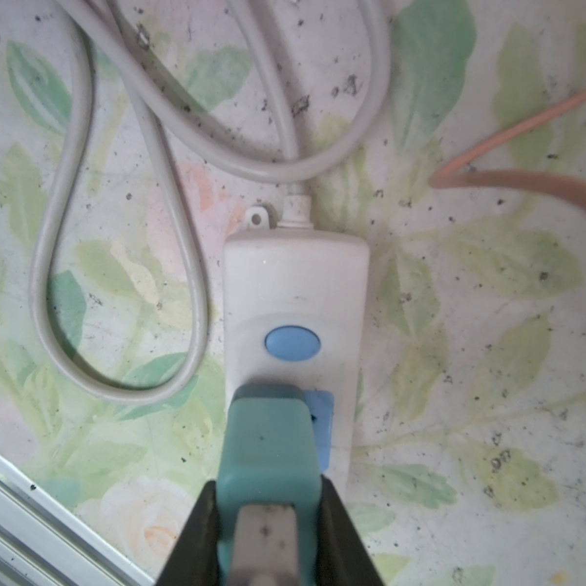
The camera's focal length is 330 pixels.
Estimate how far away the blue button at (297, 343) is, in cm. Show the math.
Real span: about 2.0 cm
Edge pixels: (264, 343), (320, 343)
Span in the image = 320 - 264 = 56 px
Distance = focal length * real span / span in the image = 330 * 2.0 / 56 = 11.8 cm
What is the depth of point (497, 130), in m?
0.124
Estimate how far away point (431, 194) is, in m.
0.130
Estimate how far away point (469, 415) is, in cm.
15.4
